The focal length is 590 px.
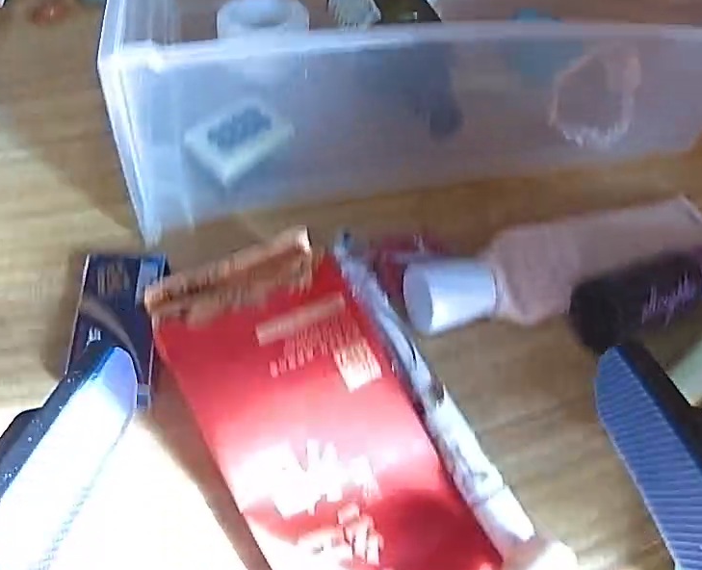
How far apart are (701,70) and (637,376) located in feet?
0.565

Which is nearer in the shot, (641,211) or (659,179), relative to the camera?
(641,211)

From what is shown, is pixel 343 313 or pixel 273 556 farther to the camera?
pixel 343 313

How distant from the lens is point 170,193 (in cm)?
18.7

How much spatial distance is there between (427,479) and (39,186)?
0.175 meters

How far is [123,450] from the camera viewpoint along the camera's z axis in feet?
0.518

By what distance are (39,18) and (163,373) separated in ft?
0.724

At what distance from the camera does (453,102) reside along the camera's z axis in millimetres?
184

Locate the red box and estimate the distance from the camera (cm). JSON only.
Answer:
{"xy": [329, 428], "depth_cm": 15.3}

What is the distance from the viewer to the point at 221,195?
0.645ft

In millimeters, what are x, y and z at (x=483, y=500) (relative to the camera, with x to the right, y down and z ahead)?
(35, 59, 150)

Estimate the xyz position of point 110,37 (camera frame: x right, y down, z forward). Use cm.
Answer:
(-6.5, -6.3, 13.7)

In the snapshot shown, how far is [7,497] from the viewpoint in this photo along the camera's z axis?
0.069 metres

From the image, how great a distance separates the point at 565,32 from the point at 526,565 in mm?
155

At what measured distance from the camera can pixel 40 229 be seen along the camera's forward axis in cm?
19.5

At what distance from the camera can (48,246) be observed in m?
0.192

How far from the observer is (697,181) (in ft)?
0.791

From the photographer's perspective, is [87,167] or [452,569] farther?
[87,167]
